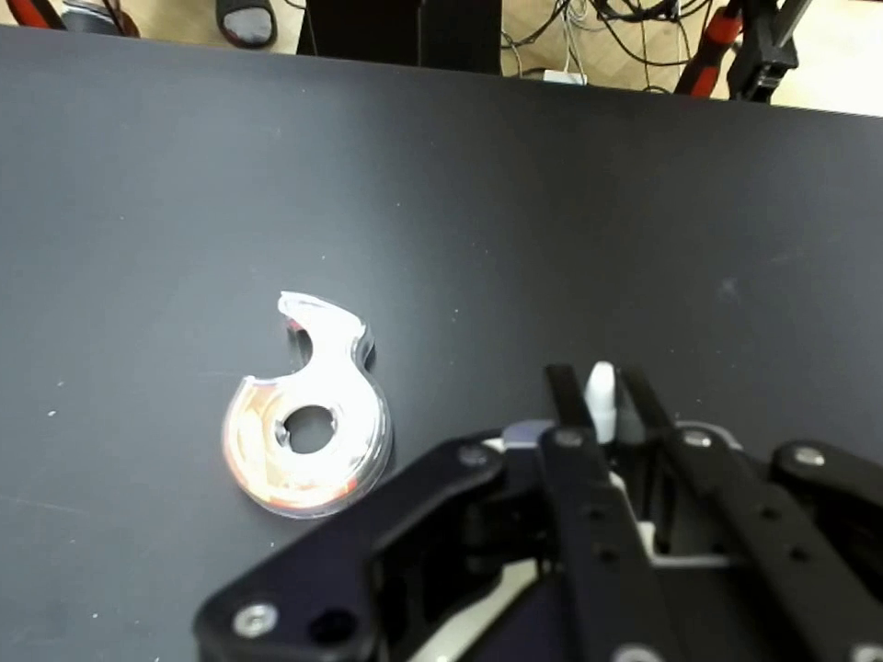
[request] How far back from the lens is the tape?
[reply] Around 11.0 inches.
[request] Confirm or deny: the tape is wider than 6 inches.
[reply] No.
